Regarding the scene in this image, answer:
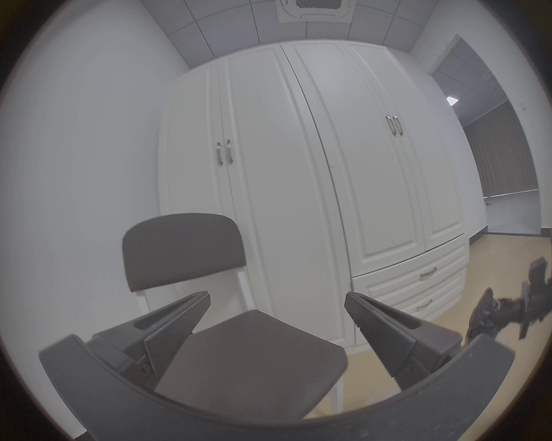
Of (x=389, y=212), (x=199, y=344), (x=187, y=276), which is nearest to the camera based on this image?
(x=199, y=344)

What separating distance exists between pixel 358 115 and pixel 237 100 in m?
0.566

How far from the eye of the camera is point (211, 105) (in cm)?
59.5

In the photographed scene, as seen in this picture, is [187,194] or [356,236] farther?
[187,194]

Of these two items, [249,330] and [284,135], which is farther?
[284,135]

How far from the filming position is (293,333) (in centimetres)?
31.2

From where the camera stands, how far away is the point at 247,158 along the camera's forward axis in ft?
1.881

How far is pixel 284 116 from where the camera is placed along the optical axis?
559mm

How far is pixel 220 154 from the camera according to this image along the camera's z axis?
1.898 ft

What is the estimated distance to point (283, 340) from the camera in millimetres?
290

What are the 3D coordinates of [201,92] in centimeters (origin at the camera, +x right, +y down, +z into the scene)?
(-40.7, -70.4, 60.4)

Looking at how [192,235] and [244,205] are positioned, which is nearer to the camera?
[192,235]

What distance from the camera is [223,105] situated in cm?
58.8

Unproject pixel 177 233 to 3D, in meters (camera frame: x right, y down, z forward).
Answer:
(-0.294, 0.038, 0.399)

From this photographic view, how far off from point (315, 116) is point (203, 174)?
547 mm

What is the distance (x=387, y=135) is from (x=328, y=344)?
0.801 m

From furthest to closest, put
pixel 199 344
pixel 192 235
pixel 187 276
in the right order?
pixel 192 235 → pixel 187 276 → pixel 199 344

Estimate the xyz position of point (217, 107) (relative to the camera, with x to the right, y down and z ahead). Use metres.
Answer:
(-0.284, -0.558, 0.591)

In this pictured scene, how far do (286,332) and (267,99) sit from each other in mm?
878

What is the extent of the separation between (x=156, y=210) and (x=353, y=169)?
3.675 ft

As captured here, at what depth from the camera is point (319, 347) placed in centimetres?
24.6

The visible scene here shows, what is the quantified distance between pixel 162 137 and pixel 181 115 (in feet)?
0.525

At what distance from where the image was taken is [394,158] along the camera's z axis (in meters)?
0.512
